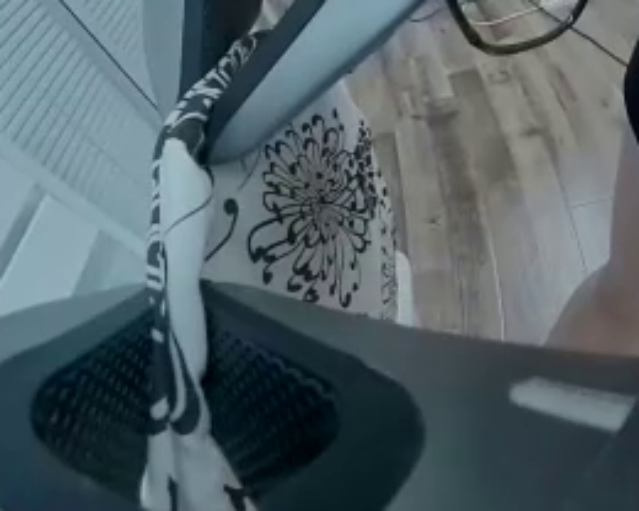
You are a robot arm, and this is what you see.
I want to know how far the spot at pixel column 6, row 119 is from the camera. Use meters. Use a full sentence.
From the viewpoint of this photo, the spot at pixel column 6, row 119 is 0.394 meters away.
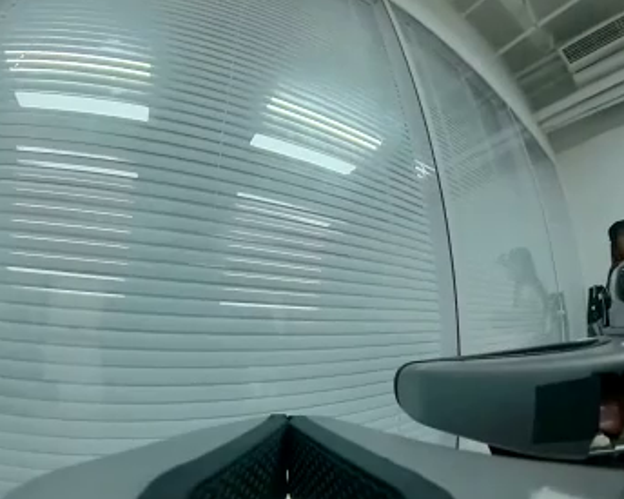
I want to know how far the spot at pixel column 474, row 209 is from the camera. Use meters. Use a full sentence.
From the viewpoint of this photo, the spot at pixel column 474, row 209 is 0.785 meters away.
